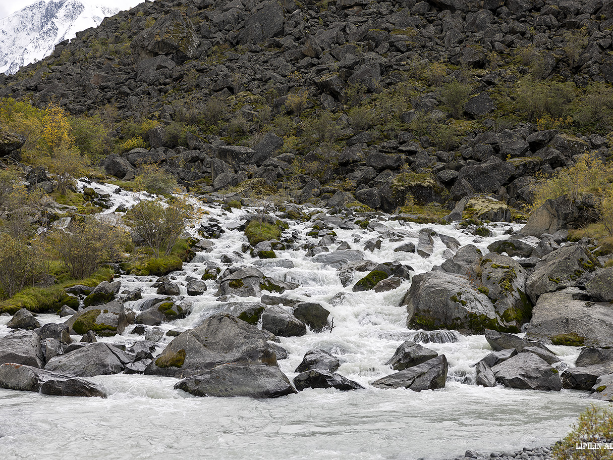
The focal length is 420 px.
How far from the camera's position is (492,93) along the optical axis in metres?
67.0

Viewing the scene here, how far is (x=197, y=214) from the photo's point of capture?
32087mm

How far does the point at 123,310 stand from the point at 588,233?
28.5m

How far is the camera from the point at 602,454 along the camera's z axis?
5.27 meters

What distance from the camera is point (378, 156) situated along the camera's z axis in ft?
178

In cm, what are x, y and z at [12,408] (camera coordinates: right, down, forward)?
(-718, 436, 1022)

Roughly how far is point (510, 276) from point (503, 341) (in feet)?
17.1

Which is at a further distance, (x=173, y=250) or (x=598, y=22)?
(x=598, y=22)

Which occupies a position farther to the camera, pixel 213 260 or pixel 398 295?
pixel 213 260

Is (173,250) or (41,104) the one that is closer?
(173,250)

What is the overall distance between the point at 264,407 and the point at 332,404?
6.12 feet

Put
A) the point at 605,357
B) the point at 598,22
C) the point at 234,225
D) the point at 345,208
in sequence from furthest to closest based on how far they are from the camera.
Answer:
the point at 598,22 → the point at 345,208 → the point at 234,225 → the point at 605,357

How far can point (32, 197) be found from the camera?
2674 cm

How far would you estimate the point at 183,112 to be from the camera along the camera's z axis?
70.9m

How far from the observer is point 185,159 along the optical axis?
2321 inches

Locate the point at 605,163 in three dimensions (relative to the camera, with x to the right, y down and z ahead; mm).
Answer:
(30380, -6724, 42411)

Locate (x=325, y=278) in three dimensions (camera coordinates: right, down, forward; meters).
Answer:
(1.14, 2.95, 25.45)

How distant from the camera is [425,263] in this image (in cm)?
2729

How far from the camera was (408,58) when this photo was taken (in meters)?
79.1

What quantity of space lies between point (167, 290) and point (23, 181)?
60.2 ft

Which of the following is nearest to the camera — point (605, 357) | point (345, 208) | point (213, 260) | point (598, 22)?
point (605, 357)

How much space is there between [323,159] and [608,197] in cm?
3615

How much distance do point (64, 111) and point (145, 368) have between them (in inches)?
2895
